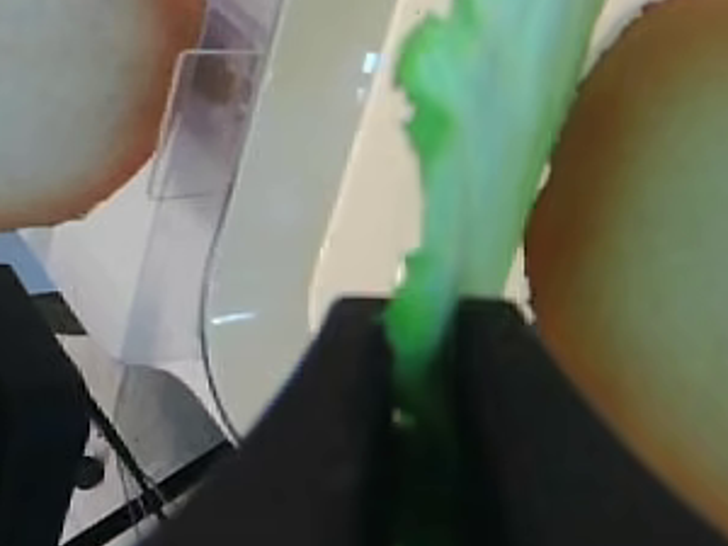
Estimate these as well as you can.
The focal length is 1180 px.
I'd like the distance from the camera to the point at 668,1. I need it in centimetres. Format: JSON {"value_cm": 18.4}
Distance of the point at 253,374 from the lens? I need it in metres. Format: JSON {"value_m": 0.289}
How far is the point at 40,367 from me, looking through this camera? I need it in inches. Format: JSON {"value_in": 17.1}
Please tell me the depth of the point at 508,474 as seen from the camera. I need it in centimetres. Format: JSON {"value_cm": 8.6}
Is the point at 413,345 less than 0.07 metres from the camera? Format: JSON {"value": false}
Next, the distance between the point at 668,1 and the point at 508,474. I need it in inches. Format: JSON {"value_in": 4.7}
